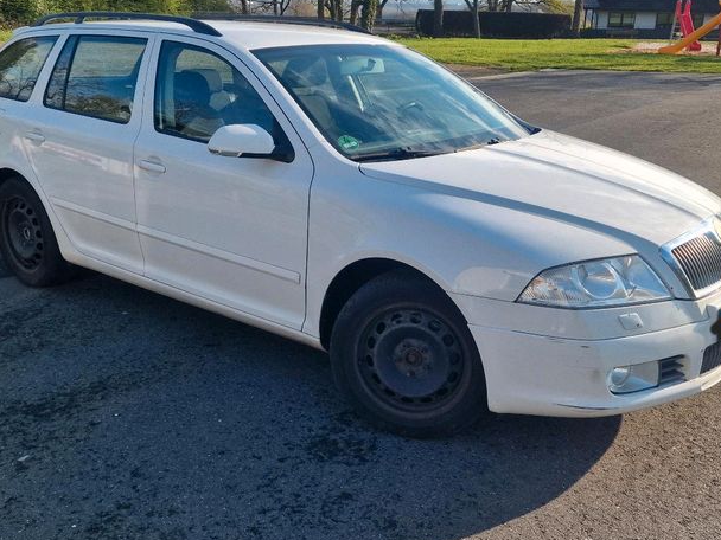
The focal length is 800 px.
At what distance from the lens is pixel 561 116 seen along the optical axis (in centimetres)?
1342

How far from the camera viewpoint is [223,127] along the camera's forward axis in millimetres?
3747

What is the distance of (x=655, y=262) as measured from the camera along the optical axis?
10.2ft

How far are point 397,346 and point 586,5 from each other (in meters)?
77.5

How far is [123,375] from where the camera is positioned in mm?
4096

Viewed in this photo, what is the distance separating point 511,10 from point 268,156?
244 ft

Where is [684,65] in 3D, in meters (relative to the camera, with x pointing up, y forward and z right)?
(6.59, 25.12, 10.44)

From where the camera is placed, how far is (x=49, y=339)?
4.54 metres

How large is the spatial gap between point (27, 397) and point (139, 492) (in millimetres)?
1065

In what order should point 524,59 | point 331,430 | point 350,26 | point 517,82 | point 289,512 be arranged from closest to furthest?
point 289,512 → point 331,430 → point 350,26 → point 517,82 → point 524,59

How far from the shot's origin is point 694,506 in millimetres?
3013

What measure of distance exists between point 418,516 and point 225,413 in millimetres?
1150

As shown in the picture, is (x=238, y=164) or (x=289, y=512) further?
(x=238, y=164)

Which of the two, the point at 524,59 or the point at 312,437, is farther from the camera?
the point at 524,59

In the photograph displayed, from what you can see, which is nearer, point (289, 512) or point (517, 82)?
point (289, 512)

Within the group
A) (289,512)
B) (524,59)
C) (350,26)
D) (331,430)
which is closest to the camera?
(289,512)

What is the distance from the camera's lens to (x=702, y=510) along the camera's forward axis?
9.78 ft

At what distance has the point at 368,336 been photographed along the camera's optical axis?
3508 mm

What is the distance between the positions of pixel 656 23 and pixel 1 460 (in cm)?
7692

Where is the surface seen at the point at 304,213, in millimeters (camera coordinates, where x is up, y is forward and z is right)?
(254, 3600, -252)

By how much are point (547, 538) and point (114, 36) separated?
3.65 metres

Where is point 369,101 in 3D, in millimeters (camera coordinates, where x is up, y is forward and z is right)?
(866, 4070, 47)

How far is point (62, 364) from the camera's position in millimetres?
4233
